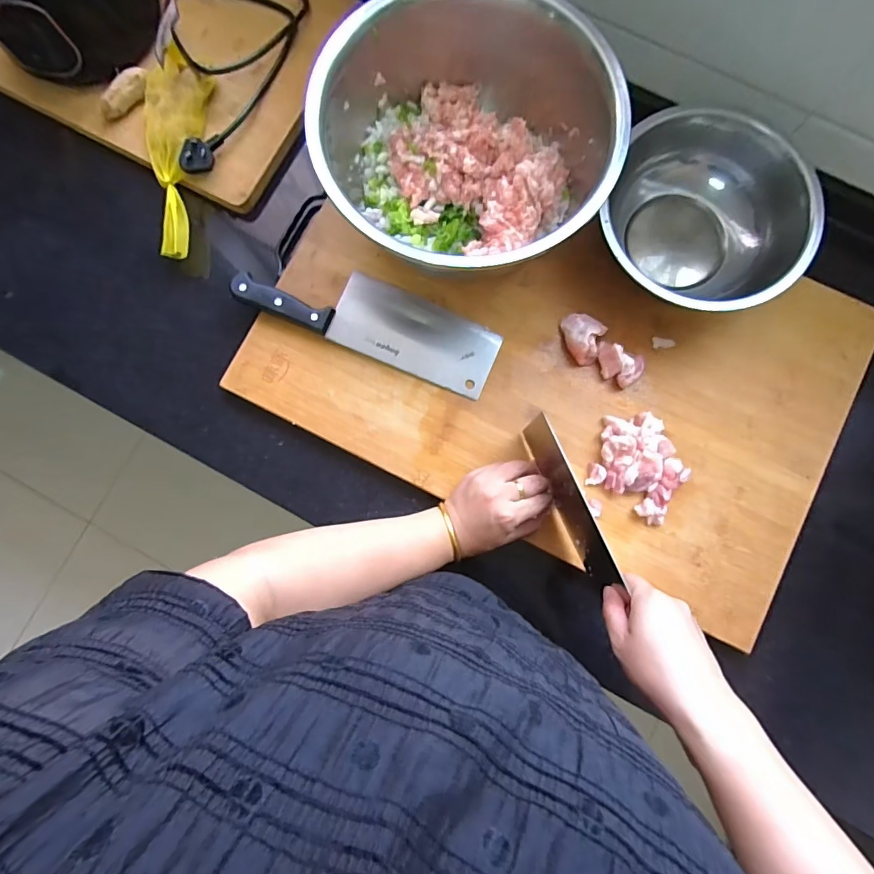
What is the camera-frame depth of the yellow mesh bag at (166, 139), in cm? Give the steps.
Opposite edges: (189, 68), (160, 253)
Actual size parallel to the image plane ≈ 20.4 cm
Size in the image = √((189 - 160)² + (253 - 68)²) = 187 px
Focal length ≈ 450 px
Depth = focal length × actual size / size in the image = 450 × 20.4 / 187 = 49.1 cm
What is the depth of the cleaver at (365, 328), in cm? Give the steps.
Opposite edges: (238, 274), (488, 378)
Actual size parallel to the image plane ≈ 28.5 cm
Size in the image = √((488 - 238)² + (378 - 274)²) = 271 px
Depth = focal length × actual size / size in the image = 450 × 28.5 / 271 = 47.3 cm
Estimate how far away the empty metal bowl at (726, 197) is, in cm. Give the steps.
Opposite edges: (599, 211), (824, 211)
Actual size parallel to the image plane ≈ 22.8 cm
Size in the image = 824 - 599 = 225 px
Depth = focal length × actual size / size in the image = 450 × 22.8 / 225 = 45.6 cm
